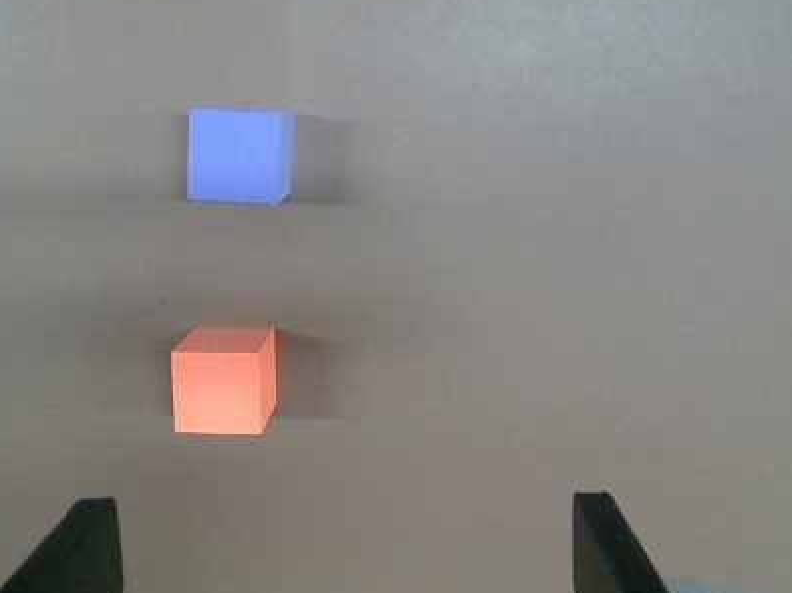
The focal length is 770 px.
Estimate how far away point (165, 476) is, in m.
0.610
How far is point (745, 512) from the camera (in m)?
0.604
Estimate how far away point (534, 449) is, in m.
0.599
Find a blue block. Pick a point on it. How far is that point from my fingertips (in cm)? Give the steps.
Where the fingertips would meet: pixel (347, 508), depth ≈ 16.4 cm
Blue block: pixel (241, 147), depth ≈ 50.0 cm
Ahead = object depth - fingertip depth = 50.0 - 16.4 = 33.6 cm
Right of the fingertips ≈ -9.1 cm
Down from the fingertips ≈ -11.3 cm
Total distance = sqrt(ahead^2 + right^2 + down^2) = sqrt(33.6^2 + (-9.1)^2 + (-11.3)^2) = 36.6 cm
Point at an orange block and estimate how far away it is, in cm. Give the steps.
Position in the image: (223, 365)
Edges: (223, 328), (223, 433)
Size in pixels = 433 - 328 = 105 px
Real size ≈ 7.6 cm
Depth = focal length * real size / size in pixels = 770 * 7.6 / 105 = 55.7 cm
